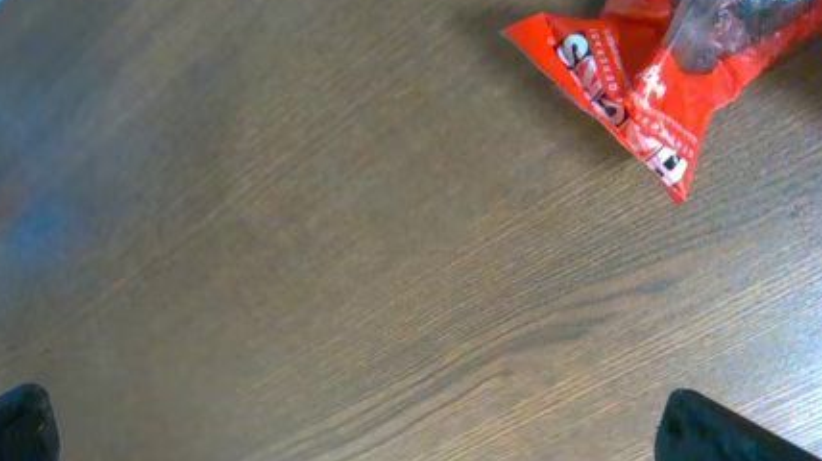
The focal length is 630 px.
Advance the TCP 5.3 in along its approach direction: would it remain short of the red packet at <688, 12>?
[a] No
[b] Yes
[b]
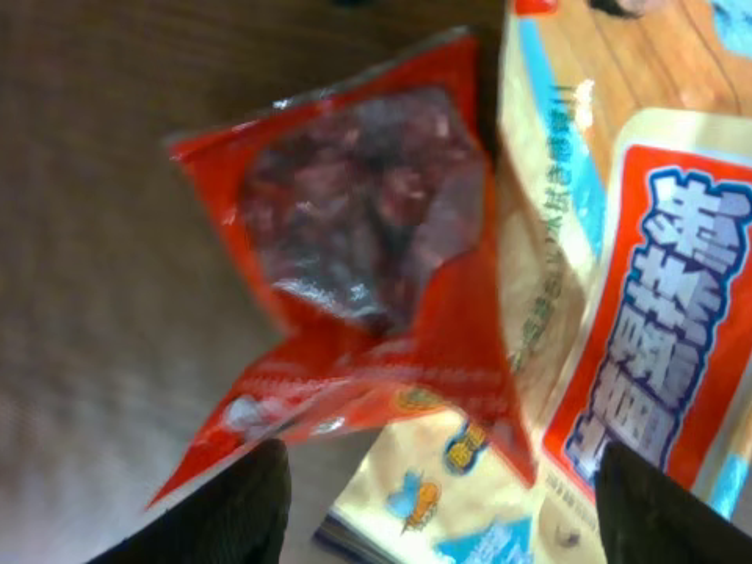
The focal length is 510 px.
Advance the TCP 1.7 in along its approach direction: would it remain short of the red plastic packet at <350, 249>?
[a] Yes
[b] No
[a]
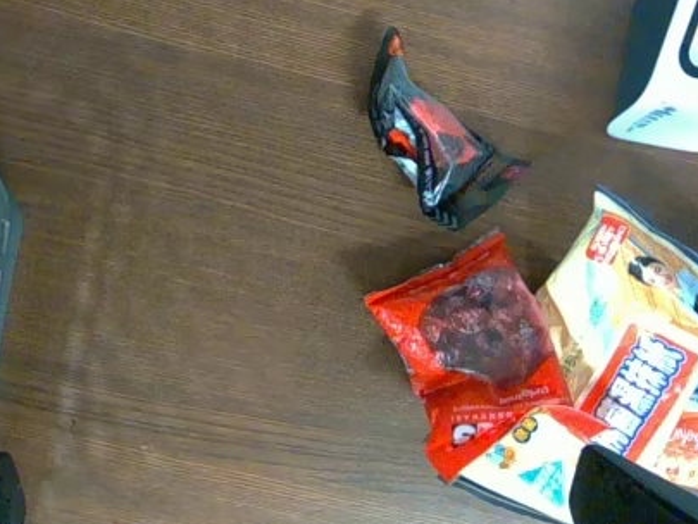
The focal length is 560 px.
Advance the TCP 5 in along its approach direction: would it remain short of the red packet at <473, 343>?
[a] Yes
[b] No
[a]
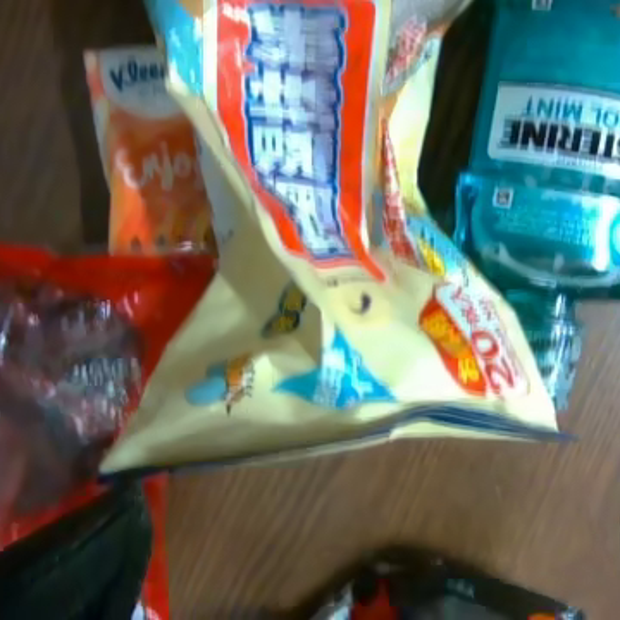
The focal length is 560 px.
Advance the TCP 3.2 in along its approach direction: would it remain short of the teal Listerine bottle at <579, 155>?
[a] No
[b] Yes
[b]
